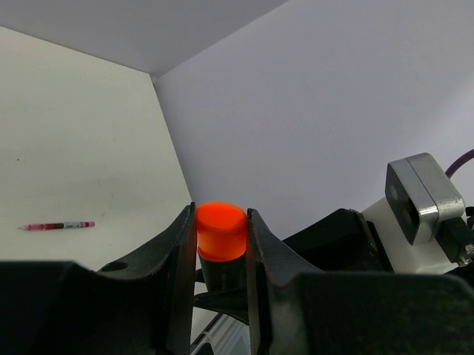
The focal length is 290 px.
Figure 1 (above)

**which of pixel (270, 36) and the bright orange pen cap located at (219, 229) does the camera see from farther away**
pixel (270, 36)

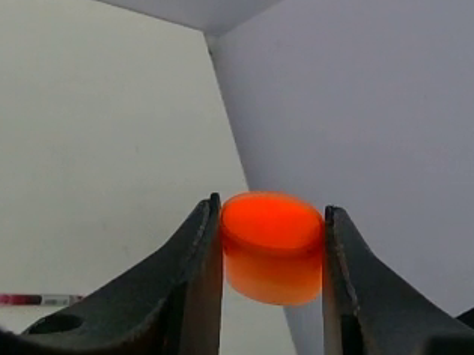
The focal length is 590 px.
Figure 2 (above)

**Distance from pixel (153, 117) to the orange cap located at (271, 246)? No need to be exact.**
678 millimetres

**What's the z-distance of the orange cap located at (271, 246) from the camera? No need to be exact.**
134 millimetres

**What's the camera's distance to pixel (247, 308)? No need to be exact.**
816 millimetres

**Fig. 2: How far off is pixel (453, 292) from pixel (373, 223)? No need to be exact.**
145 millimetres

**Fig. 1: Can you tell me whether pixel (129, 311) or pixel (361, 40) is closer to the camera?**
pixel (129, 311)

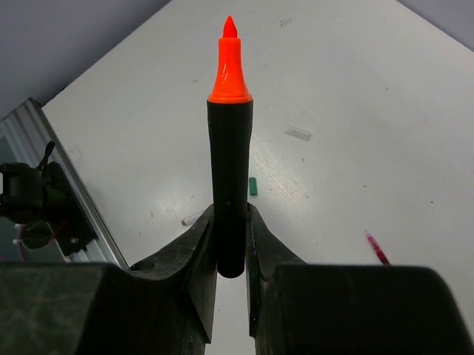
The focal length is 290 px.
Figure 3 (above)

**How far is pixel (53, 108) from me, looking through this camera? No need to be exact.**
669 millimetres

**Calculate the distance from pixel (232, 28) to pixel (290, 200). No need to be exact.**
410 millimetres

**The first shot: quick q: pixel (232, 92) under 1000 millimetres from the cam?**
yes

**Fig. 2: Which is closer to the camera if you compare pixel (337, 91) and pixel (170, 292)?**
pixel (170, 292)

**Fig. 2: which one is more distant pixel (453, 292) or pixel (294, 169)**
pixel (294, 169)

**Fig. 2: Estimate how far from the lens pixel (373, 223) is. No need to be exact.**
837 millimetres

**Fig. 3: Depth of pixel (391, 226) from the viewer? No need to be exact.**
449 millimetres

